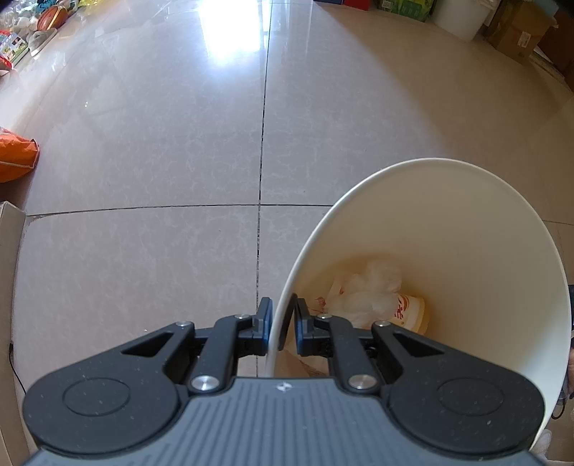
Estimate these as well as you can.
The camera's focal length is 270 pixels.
How far from the camera would you say point (334, 108) is?
Answer:
0.506 m
Would you say point (164, 79) lies more than 0.78 m from where the camera is?
Answer:
no
Guess how far point (220, 158) is from the lens.
Answer:
0.452 m
Which is further off, point (180, 276) or point (257, 92)?
Answer:
point (257, 92)
Camera-to-point (98, 211) range?
Answer:
0.407 m
How far is point (347, 22) from me, looking through this camera?
Answer:
0.638 m
